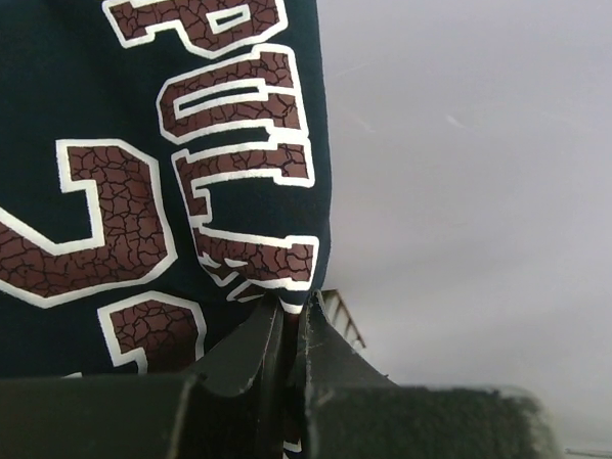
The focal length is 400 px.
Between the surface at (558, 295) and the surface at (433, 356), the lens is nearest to the surface at (558, 295).
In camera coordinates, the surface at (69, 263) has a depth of 13.5 centimeters.
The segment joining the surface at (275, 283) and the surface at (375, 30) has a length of 21.3 centimeters.
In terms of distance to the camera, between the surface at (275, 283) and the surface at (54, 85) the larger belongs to the surface at (54, 85).
